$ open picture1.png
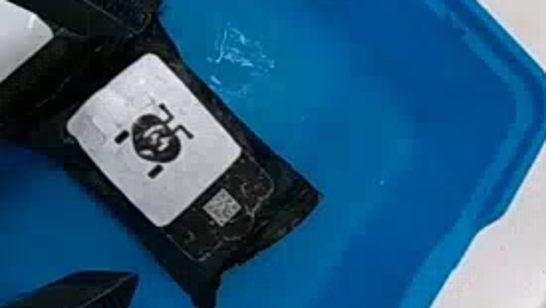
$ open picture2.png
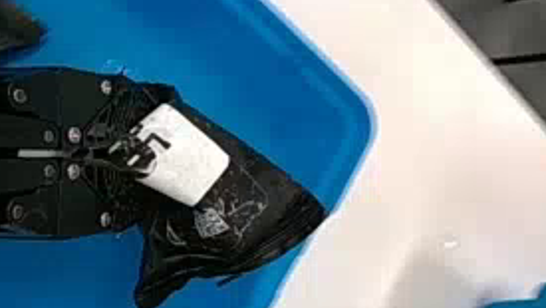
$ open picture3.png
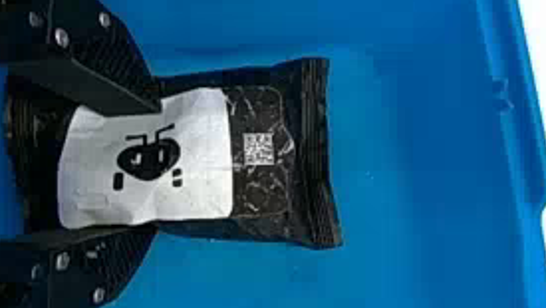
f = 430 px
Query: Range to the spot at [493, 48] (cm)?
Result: 20.3 cm
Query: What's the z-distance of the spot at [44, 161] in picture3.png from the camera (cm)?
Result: 19.9 cm
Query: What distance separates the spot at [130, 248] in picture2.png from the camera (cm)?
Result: 28.2 cm
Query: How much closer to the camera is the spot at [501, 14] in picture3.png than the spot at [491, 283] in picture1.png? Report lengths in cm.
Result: 8.4 cm
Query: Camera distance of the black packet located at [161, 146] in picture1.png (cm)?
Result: 21.8 cm
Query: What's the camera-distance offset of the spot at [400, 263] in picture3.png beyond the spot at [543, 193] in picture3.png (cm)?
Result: 6.0 cm
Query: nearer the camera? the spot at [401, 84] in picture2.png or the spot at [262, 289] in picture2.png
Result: The spot at [262, 289] in picture2.png
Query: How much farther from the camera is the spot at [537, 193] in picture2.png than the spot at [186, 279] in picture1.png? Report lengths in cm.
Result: 23.1 cm
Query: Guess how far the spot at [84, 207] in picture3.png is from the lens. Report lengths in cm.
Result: 18.8 cm
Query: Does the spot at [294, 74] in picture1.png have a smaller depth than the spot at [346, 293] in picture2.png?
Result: Yes
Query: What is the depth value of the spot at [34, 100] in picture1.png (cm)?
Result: 20.8 cm
